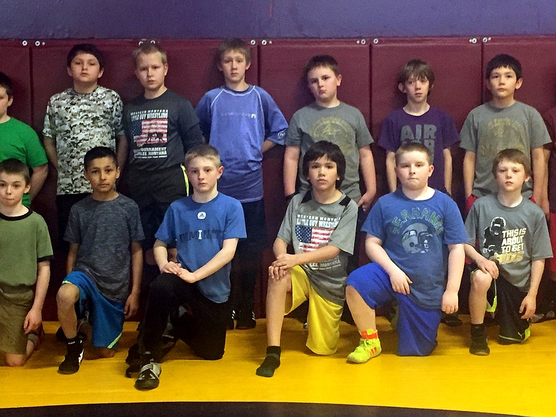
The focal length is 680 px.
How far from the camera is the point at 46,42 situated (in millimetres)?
4186

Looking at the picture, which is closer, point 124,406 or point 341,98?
point 124,406

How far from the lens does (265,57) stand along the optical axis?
420 centimetres

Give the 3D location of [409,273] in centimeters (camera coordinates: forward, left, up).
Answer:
(349, -68, -33)

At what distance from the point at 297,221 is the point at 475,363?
1162 millimetres

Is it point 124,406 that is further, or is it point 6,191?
point 6,191

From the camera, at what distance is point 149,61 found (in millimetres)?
3914

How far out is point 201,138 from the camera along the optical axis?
397 cm

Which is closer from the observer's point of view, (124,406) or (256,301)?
(124,406)

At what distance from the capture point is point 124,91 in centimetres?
419

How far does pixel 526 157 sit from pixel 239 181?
162 centimetres

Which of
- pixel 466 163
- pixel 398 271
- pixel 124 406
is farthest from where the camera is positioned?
pixel 466 163

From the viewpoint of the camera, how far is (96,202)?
3.66m

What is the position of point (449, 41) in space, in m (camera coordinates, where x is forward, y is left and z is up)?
(4.17, -1.06, 1.04)

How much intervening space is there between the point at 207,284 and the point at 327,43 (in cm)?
171

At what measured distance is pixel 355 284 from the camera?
3448mm

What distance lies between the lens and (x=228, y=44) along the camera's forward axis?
3990mm

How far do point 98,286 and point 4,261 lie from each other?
0.49 m

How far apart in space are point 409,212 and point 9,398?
2.09 metres

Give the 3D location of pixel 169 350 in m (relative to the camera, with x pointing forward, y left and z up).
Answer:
(3.63, 0.57, -0.75)

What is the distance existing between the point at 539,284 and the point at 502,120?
107cm

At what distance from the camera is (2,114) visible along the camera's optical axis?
13.2 ft

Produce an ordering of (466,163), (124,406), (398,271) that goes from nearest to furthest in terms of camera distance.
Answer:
(124,406), (398,271), (466,163)
